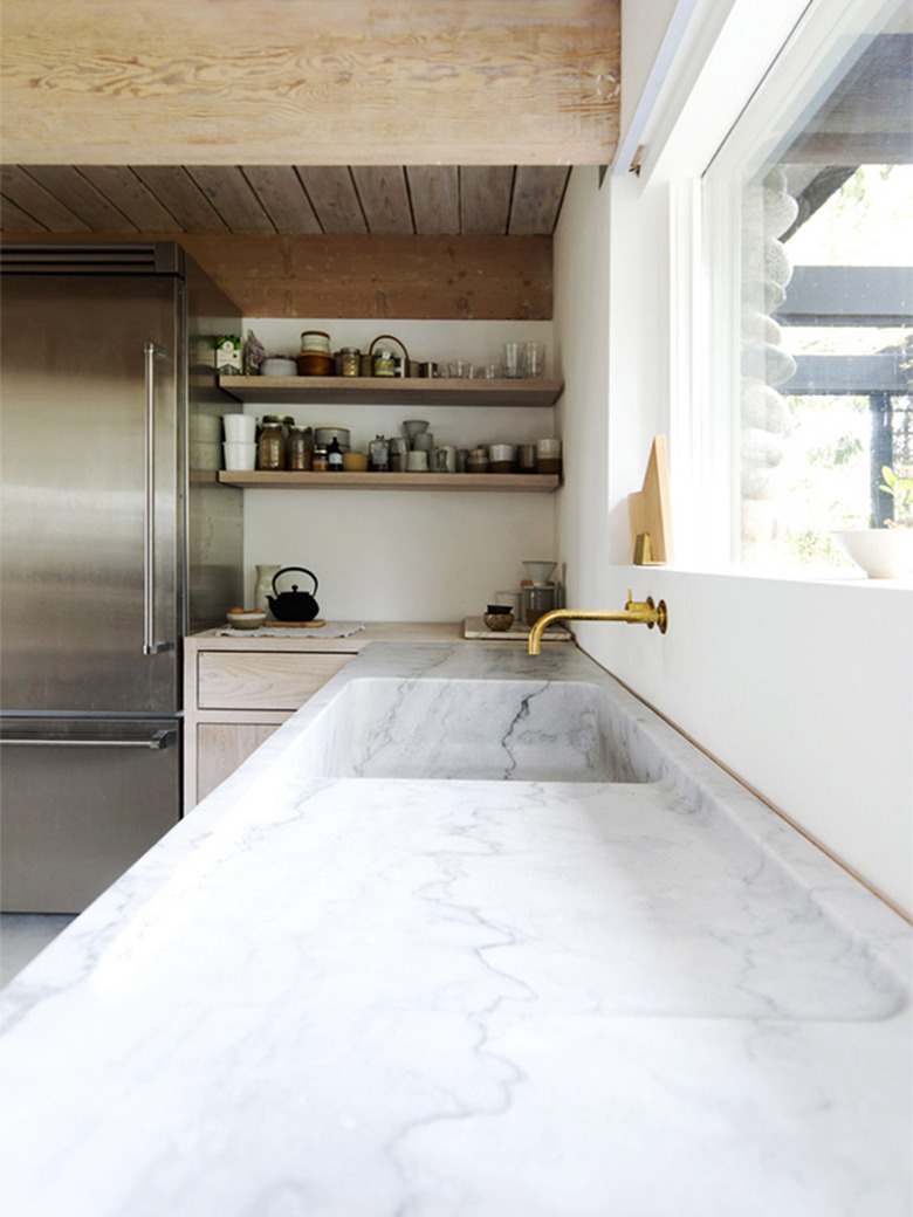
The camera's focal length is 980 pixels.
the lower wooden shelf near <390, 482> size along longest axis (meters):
1.2
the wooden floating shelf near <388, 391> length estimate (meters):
1.2
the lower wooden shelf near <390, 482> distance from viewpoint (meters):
3.3
